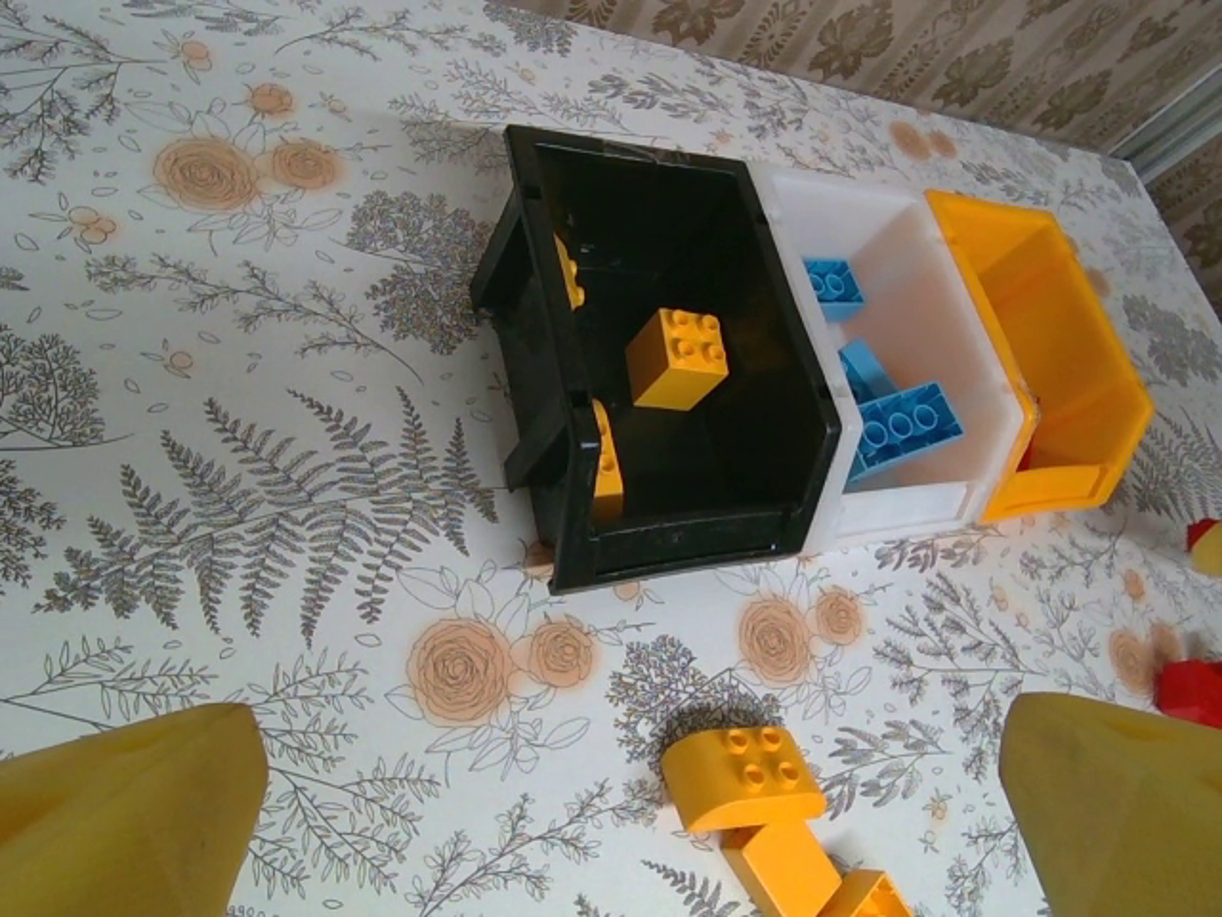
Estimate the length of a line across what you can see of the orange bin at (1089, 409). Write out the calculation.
Physical size ≈ 18.2 cm
Edges: (1024, 208), (1075, 509)
Apparent size = √((1075 - 1024)² + (509 - 208)²) = 305 px
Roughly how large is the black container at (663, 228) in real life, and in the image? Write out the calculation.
Physical size ≈ 18.1 cm
Edges: (615, 144), (694, 566)
Apparent size = √((694 - 615)² + (566 - 144)²) = 429 px
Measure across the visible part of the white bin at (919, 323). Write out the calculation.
Physical size ≈ 18.3 cm
Edges: (870, 184), (921, 534)
Apparent size = √((921 - 870)² + (534 - 184)²) = 354 px
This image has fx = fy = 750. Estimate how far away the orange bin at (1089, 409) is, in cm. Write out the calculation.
Depth = focal length × physical size / apparent size = 750 × 18.2 / 305 = 44.8 cm
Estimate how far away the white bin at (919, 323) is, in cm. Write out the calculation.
Depth = focal length × physical size / apparent size = 750 × 18.3 / 354 = 38.8 cm
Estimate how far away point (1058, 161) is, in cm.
68.3
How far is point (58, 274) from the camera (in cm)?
27.9
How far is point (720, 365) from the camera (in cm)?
34.5
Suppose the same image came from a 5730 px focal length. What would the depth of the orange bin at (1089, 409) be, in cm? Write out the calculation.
Depth = focal length × physical size / apparent size = 5730 × 18.2 / 305 = 341.9 cm
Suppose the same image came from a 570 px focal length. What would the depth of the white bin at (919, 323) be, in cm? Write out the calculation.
Depth = focal length × physical size / apparent size = 570 × 18.3 / 354 = 29.5 cm
